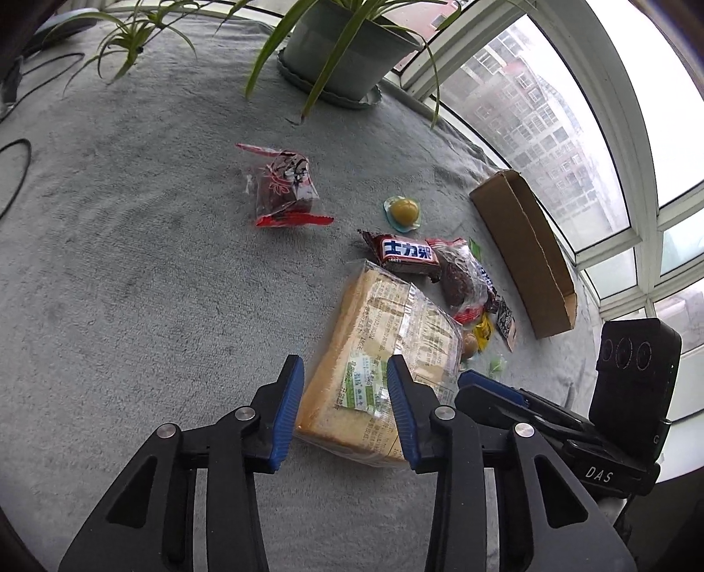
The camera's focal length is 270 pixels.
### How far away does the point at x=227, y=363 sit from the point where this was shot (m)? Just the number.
0.128

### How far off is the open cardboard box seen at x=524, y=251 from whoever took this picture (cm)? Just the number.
30.7

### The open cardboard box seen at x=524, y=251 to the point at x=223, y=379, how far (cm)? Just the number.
36.8

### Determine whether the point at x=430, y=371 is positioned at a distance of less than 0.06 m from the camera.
No.

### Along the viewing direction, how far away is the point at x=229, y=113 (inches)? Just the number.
7.0

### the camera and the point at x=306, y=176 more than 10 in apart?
No.

